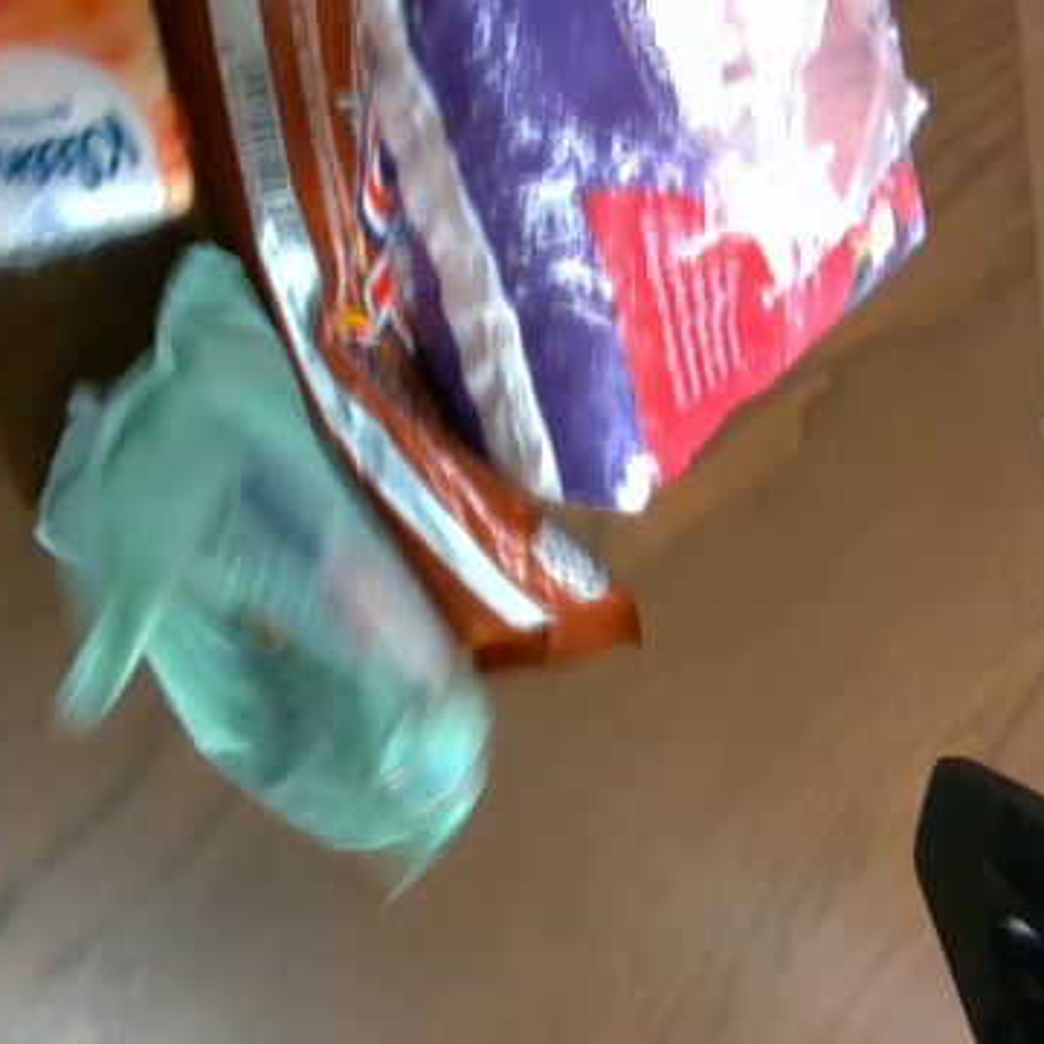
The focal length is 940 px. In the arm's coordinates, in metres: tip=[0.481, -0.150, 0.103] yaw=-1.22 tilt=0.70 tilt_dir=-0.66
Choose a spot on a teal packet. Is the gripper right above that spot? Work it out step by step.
Teal packet: pixel (236, 578)
Going straight down, the gripper lands at: (103, 662)
Error right in the picture: about 0.008 m
Error up in the picture: about 0.021 m
Picture right, in the arm's axes = (cos(yaw), sin(yaw)) = (cos(-1.22), sin(-1.22)) = (0.344, -0.939)
Picture up, in the arm's axes = (-sin(yaw), cos(yaw)) = (0.939, 0.344)
Move = error right * picture right + error up * picture up = 0.008 * (0.344, -0.939) + 0.021 * (0.939, 0.344) = (0.022, 0.000) m
Target = tip + move = (0.481, -0.150) + (0.022, 0.000) = (0.503, -0.150) m
Length of the move = sqrt(0.022^2 + 0.000^2) = 0.022 m
Lined up (within 0.02 m)? 0.022 >= 0.02, so no
